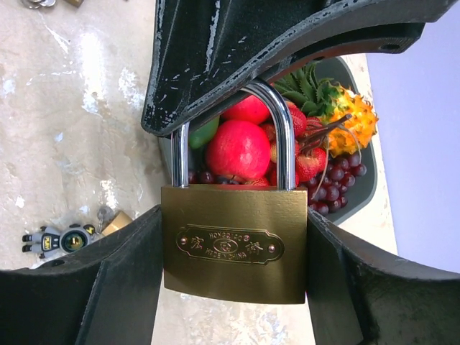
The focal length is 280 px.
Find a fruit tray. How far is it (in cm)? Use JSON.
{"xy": [333, 67], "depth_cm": 46.2}
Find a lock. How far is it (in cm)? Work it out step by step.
Location: (235, 238)
Endpoints: (162, 191), (306, 191)
Size in the image = 306 − 162 = 144 px
Physical size ≈ 6.3 cm
Depth = focal length × physical size / size in the image = 280 × 6.3 / 144 = 12.2 cm
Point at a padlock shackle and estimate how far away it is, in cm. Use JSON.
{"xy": [257, 88], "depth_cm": 11.9}
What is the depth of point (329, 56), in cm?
12.8
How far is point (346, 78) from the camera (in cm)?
46.4
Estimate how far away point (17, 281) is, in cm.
4.4
